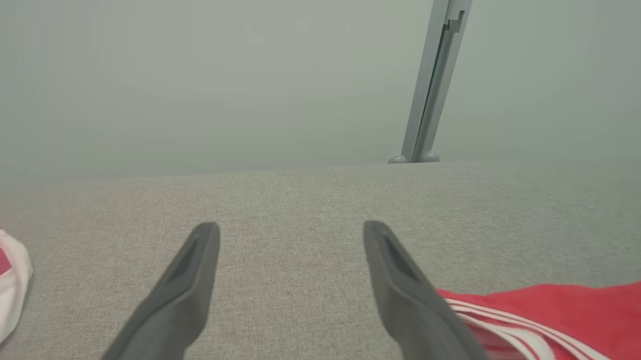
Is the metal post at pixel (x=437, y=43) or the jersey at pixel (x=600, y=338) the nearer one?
The jersey.
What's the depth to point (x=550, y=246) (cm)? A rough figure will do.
Around 29 cm.
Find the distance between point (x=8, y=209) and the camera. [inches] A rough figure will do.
Around 12 in.
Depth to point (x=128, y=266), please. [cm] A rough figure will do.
Around 24 cm.
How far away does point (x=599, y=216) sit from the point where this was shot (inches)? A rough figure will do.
Around 13 in.
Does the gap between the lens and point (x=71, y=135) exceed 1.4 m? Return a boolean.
False
